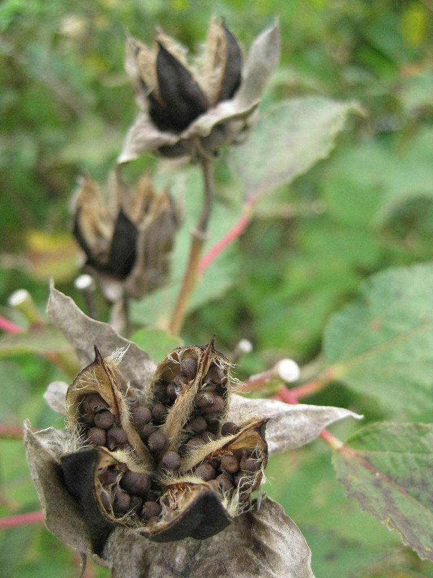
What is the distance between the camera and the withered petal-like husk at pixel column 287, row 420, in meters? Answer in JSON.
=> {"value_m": 0.123}
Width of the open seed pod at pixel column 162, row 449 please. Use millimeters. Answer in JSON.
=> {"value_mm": 30}
